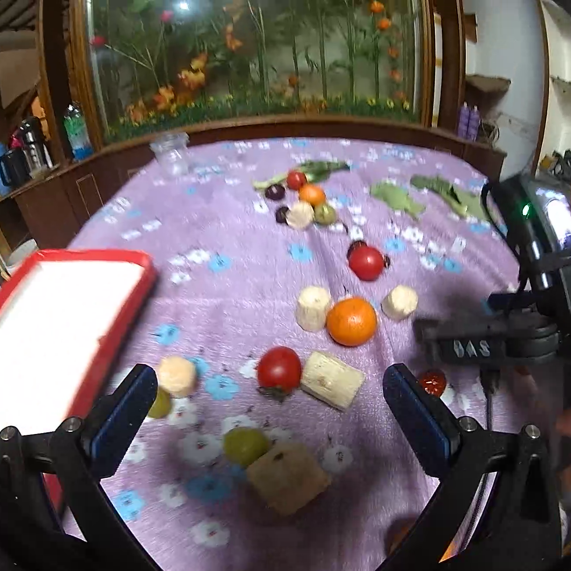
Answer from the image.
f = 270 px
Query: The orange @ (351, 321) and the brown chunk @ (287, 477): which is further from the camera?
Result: the orange
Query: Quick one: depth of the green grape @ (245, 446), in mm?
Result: roughly 129 mm
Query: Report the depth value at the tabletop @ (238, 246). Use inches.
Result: roughly 11.7 in
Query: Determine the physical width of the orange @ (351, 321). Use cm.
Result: roughly 3.7 cm
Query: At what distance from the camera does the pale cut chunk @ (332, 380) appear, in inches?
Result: roughly 5.9 in
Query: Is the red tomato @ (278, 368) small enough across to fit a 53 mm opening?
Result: yes
